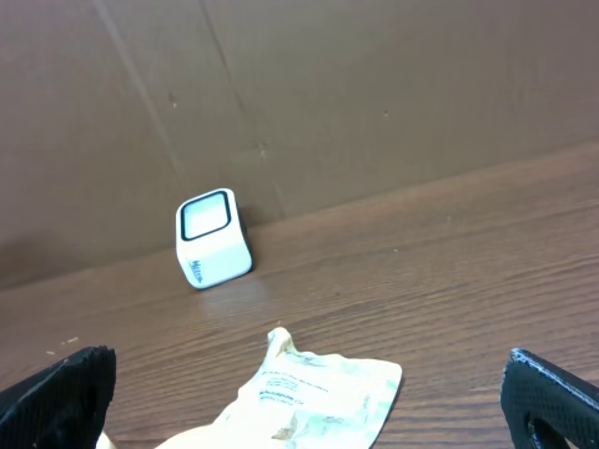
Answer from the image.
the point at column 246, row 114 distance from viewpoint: 60 centimeters.
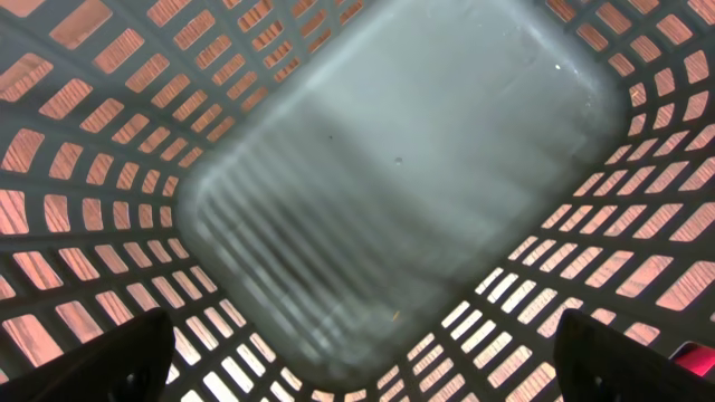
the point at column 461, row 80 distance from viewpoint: 31 centimeters.
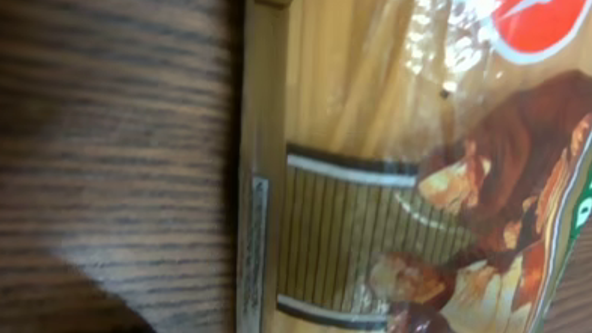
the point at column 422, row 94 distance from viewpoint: 7 centimeters.
